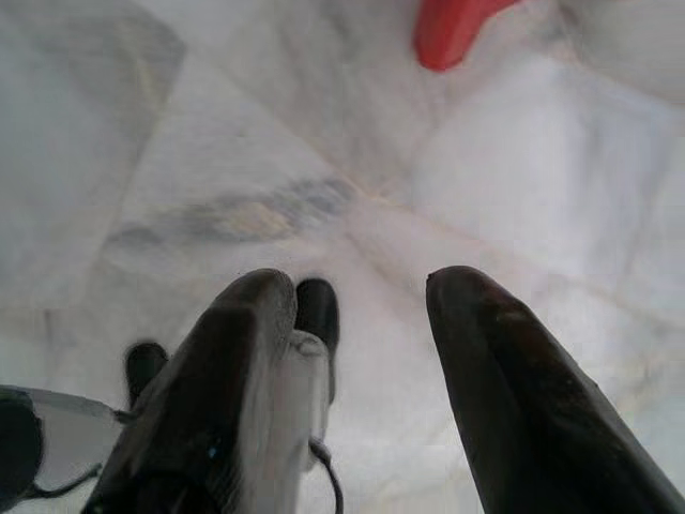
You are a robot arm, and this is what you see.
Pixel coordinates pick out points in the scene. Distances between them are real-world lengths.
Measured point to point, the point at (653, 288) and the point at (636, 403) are 0.175 m apart.
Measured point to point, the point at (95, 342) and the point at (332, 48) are 0.585 m apart.
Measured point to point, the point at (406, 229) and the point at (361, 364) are 0.216 m apart.
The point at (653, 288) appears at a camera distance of 0.640 m.
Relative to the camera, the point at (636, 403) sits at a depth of 0.646 m.
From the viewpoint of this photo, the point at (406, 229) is 0.650 m away.
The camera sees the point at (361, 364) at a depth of 0.658 m.
